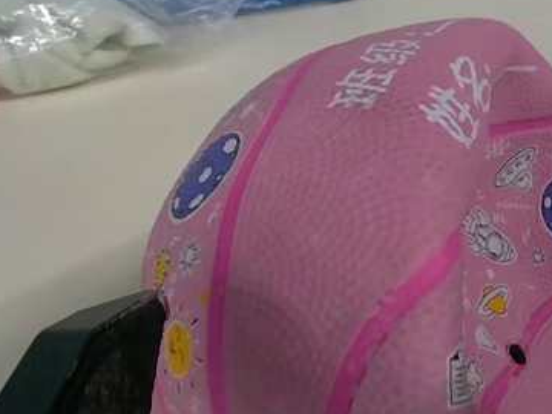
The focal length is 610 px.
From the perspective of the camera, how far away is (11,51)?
415 millimetres

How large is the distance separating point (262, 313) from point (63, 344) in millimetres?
41

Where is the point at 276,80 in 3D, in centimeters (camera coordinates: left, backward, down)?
(-0.1, -15.1, -3.1)

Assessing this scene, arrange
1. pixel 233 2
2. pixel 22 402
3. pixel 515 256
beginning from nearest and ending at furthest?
pixel 22 402 < pixel 515 256 < pixel 233 2

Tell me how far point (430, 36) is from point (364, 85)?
1.05 inches

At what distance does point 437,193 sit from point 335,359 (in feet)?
0.109

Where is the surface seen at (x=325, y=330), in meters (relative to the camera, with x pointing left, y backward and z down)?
(-0.008, -0.099, 0.020)

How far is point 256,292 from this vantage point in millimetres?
108

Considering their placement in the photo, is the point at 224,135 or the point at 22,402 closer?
the point at 22,402

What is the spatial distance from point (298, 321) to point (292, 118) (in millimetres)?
48

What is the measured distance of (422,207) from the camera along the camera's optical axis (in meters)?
0.101

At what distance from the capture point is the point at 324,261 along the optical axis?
0.336 feet

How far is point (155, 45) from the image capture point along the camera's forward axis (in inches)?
17.45

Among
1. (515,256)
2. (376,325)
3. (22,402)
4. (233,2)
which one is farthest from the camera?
(233,2)

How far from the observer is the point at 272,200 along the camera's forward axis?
0.116m

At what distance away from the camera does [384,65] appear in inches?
5.25

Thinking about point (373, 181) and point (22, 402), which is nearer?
point (22, 402)

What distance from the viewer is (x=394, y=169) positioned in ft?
0.351

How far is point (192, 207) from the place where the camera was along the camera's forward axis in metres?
0.136

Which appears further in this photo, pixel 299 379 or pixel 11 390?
pixel 299 379

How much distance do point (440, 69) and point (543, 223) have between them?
47mm

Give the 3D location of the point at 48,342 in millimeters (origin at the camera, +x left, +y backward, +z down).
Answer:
(27, -74, 16)
